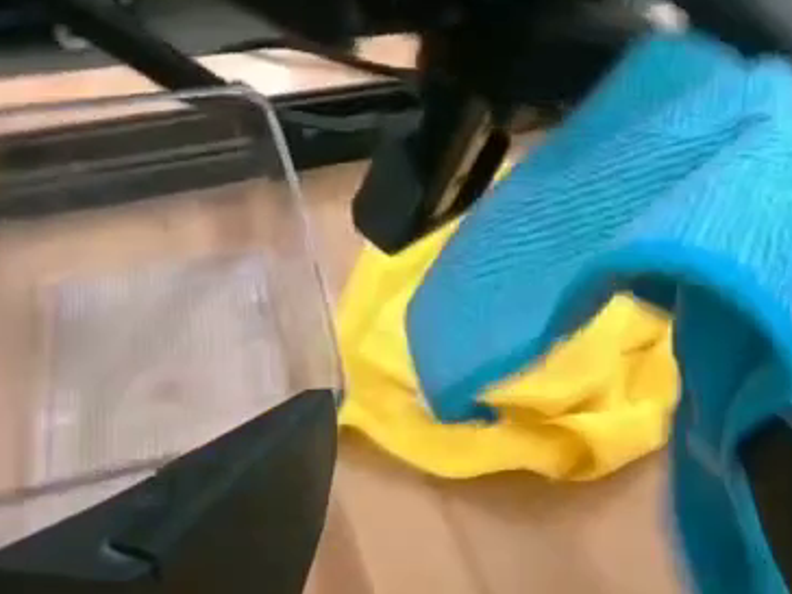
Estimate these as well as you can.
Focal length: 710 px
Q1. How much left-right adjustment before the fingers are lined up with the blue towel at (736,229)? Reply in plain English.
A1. The side-to-side move that centers the gripper on the blue towel at (736,229) is 28 mm right.

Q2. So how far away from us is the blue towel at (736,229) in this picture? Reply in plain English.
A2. The z-distance from the camera to the blue towel at (736,229) is 107 mm.

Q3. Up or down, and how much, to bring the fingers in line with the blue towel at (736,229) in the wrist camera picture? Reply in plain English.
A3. Seen from the wrist camera, the blue towel at (736,229) sits off the gripper axis vertically, at 28 mm up.

